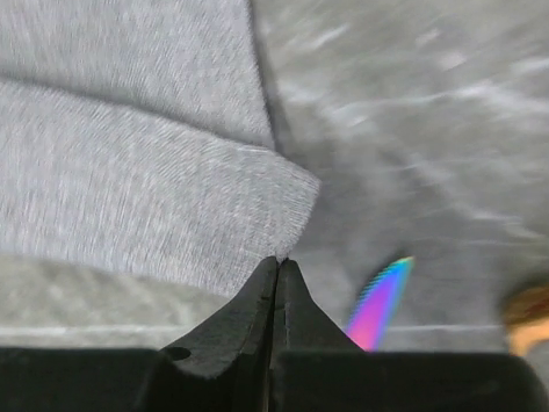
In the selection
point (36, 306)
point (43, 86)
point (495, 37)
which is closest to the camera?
point (495, 37)

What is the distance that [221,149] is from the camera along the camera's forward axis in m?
0.169

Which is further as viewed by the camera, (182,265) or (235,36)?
(182,265)

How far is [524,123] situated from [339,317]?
11.0 cm

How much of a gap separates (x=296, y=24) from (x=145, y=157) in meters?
0.074

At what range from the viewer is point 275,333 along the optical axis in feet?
0.287

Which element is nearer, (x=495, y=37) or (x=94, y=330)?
(x=495, y=37)

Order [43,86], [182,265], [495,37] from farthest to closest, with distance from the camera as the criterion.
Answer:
[182,265], [43,86], [495,37]

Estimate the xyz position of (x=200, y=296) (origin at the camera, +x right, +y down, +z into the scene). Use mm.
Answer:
(-34, 41, 209)

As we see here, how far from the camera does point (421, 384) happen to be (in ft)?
0.104

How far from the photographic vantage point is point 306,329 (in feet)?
0.288

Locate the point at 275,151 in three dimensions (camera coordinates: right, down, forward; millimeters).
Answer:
(1, -20, 170)

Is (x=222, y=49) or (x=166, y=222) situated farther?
(x=166, y=222)

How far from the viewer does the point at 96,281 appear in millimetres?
212

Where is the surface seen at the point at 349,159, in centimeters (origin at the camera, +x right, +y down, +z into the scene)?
(2.8, -1.7, 16.9)

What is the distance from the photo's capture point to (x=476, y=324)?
199 millimetres

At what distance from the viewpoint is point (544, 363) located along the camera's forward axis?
0.206 meters

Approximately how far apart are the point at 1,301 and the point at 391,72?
20.8cm

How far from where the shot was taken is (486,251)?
0.593ft

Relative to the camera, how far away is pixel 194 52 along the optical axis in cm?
15.6

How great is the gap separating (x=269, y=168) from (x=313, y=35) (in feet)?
0.160

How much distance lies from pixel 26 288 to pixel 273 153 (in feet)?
0.461

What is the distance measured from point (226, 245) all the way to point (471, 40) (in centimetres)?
11.7
